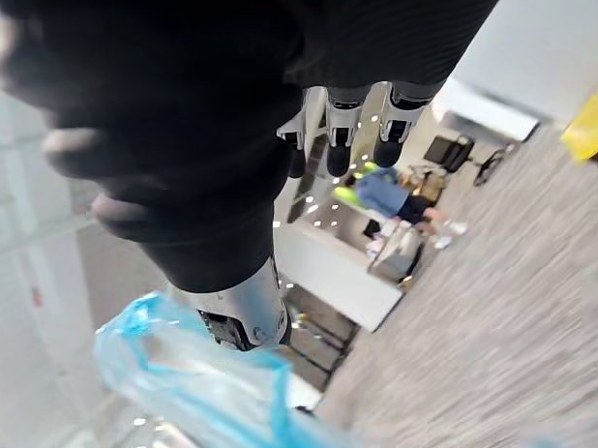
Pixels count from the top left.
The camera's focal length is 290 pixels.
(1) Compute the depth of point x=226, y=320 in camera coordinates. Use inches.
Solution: 7.4 in
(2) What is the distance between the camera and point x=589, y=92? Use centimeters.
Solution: 116.8 cm
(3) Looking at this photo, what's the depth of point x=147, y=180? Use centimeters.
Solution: 10.8 cm
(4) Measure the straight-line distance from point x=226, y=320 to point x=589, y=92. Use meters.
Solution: 1.663 m
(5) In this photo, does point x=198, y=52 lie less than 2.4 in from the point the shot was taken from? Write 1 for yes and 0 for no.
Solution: 0
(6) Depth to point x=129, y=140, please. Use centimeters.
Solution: 10.0 cm
